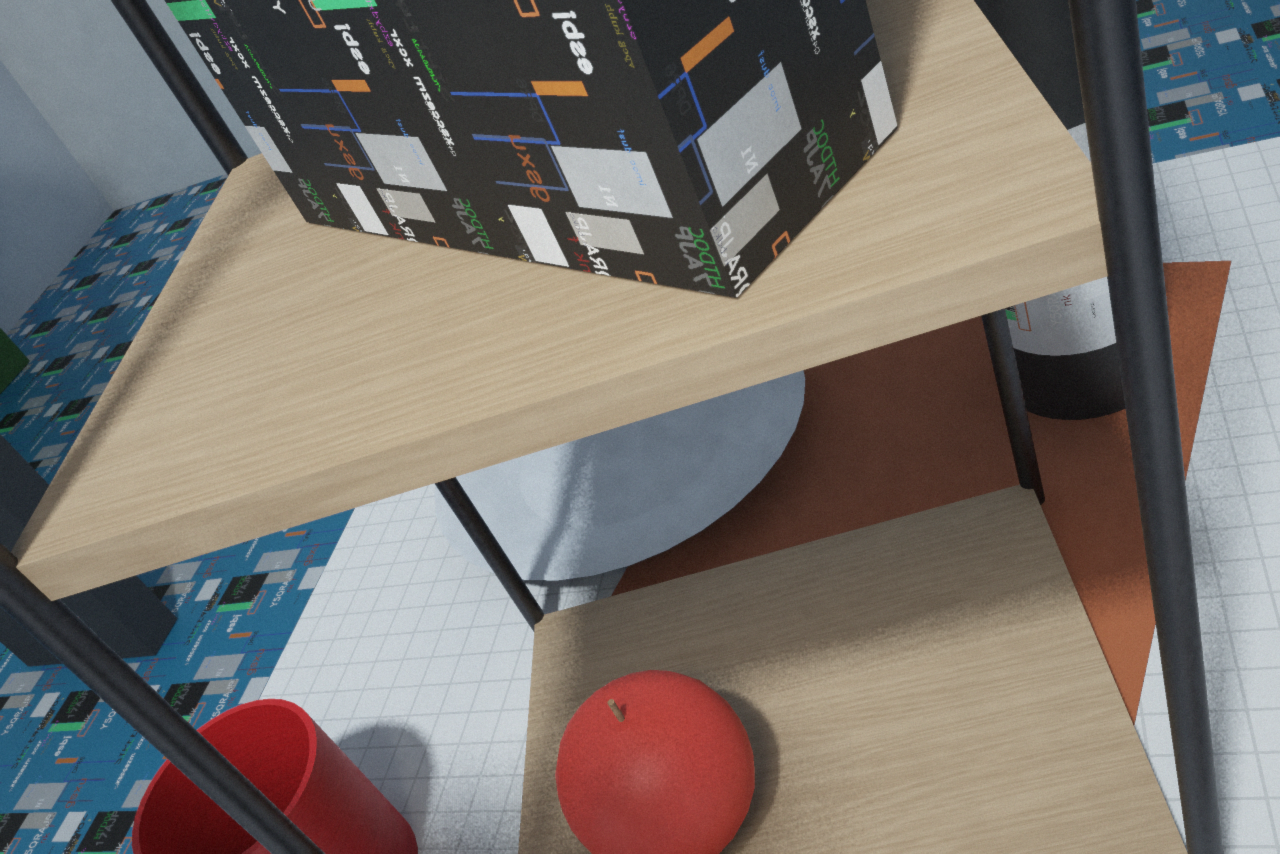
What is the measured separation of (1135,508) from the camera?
48.1cm

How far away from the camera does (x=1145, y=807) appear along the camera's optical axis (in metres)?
0.376

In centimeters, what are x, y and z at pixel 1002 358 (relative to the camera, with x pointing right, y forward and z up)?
(14.4, 45.0, 2.7)

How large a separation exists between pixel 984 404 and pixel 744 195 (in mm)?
380

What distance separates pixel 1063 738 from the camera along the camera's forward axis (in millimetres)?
404

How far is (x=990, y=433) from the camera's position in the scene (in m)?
0.544

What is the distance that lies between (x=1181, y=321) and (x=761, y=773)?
1.008 ft

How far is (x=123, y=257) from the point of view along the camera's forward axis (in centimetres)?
329.4

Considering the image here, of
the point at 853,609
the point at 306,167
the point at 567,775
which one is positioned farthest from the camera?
the point at 853,609

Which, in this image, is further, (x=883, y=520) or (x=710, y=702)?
(x=883, y=520)

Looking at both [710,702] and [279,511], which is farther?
[710,702]

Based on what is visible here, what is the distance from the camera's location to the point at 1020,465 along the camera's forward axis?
48.7cm

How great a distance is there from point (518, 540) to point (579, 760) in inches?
8.36

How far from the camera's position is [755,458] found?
0.571 metres

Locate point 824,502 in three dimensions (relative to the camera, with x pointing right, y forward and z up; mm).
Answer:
(89, 551, -37)

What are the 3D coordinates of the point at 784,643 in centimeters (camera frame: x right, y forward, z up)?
(6.1, 48.1, -9.2)

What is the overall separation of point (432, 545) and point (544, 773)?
0.197 m

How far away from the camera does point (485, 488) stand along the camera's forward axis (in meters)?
0.641

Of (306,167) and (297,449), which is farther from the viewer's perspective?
(306,167)

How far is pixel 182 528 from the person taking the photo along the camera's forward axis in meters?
0.237

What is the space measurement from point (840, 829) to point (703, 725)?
2.64 inches

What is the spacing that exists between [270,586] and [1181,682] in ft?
5.722

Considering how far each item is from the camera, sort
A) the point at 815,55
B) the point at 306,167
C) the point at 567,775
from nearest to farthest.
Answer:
the point at 815,55
the point at 306,167
the point at 567,775
